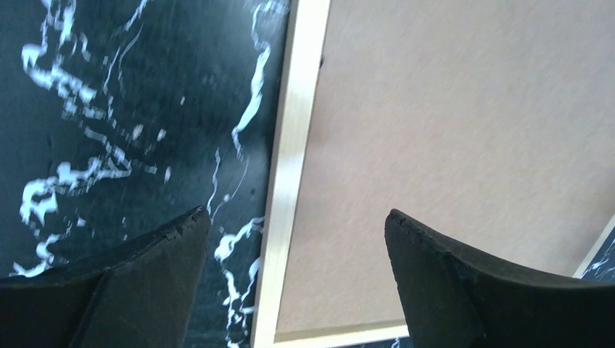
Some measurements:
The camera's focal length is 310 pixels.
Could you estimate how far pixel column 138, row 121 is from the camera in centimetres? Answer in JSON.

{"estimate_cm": 16.3}

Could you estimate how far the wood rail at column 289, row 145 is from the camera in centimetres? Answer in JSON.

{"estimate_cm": 18.3}

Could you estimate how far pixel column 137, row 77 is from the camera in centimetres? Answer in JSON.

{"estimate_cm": 15.4}

